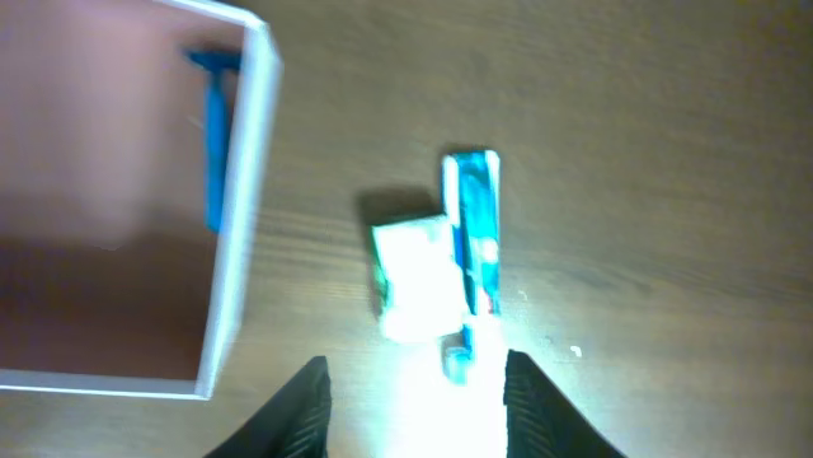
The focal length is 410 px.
Q1. Tell me whether the box seen at column 122, row 277 is left or right of the end effector.
A1. left

Q2. Along the line the hand is pointing, how far ahead of the fingertips does the box seen at column 122, row 277 lie (centimetres)?
A2. approx. 16.4 centimeters

